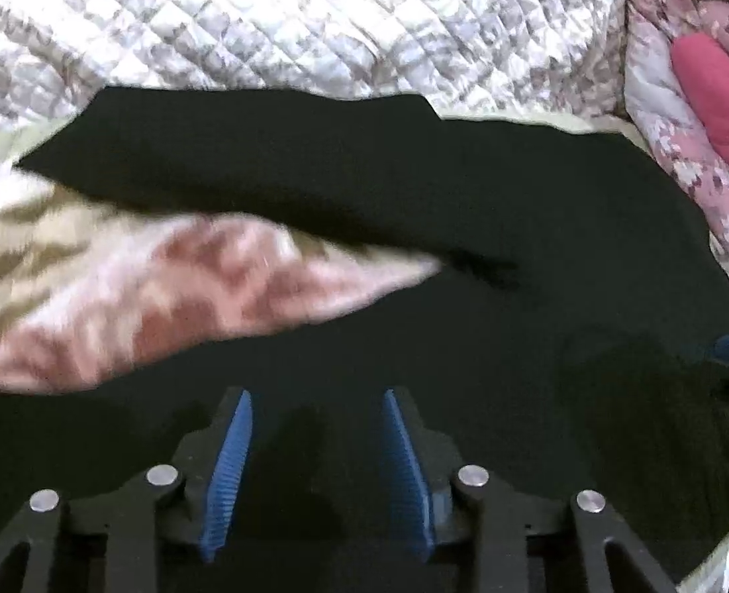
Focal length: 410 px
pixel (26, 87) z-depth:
26 centimeters.
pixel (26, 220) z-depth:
18 centimeters.
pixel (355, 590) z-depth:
12 centimeters.
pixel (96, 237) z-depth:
21 centimeters.
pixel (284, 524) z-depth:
13 centimeters.
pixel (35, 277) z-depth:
18 centimeters.
